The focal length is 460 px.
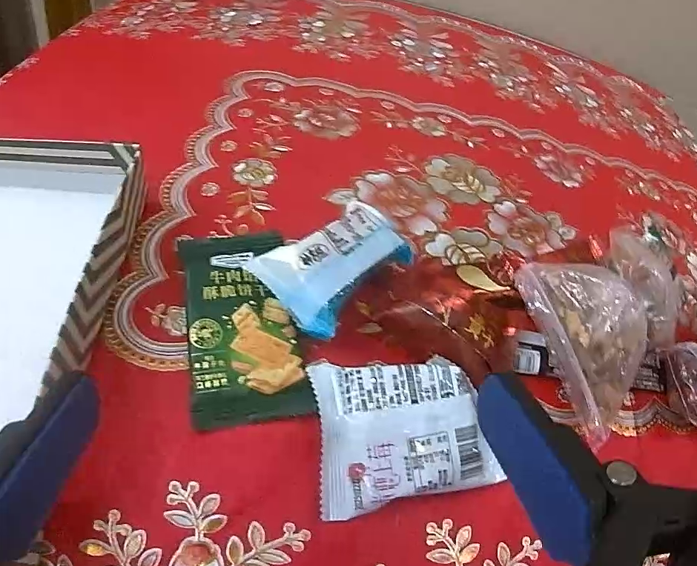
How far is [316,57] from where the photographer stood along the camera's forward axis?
0.38 meters

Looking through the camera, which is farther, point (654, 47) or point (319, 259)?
point (654, 47)

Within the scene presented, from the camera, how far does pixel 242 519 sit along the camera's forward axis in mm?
152

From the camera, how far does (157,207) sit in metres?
0.23

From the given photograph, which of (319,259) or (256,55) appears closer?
(319,259)

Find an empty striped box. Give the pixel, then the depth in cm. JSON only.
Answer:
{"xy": [101, 281], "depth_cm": 17.7}

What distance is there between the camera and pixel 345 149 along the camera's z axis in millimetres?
301

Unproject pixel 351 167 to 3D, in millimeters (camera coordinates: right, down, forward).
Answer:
(3, -74, 289)

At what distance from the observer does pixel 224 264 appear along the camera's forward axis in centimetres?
20.6

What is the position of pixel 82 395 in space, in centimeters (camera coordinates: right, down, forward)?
(-6.2, 2.8, 9.2)

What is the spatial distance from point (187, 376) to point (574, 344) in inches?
6.82

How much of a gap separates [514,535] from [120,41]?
49.1cm

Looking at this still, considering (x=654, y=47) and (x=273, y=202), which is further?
(x=654, y=47)

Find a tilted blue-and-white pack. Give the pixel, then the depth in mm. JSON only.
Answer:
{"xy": [331, 266], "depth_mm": 198}

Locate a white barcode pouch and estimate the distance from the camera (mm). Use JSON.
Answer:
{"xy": [405, 444], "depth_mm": 166}

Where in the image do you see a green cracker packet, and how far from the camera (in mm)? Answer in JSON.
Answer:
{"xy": [242, 333], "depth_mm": 189}

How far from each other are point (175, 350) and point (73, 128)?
0.648 feet

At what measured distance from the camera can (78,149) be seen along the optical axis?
20.5cm

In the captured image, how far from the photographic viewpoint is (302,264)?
0.639 feet

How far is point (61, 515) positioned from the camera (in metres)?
0.13

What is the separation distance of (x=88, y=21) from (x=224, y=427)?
47.0 cm
